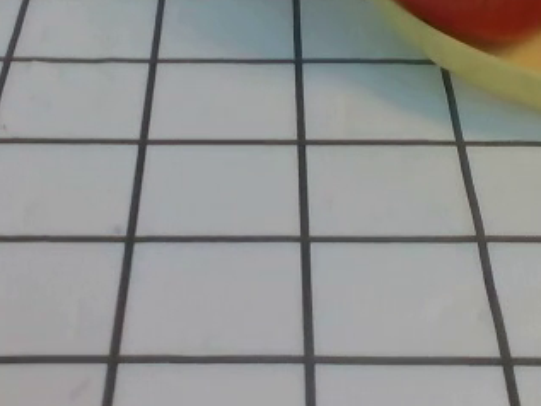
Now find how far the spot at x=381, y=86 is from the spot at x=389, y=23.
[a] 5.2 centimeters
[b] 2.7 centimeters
b
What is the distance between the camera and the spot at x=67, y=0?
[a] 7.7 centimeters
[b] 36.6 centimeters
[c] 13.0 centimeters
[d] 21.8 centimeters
b
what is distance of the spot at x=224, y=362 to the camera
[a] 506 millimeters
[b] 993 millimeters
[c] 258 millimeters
c
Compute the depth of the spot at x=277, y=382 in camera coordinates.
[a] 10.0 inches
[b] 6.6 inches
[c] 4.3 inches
a
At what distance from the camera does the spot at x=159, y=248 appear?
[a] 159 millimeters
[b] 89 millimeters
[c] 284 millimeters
c
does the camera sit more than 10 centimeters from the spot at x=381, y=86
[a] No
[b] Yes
b
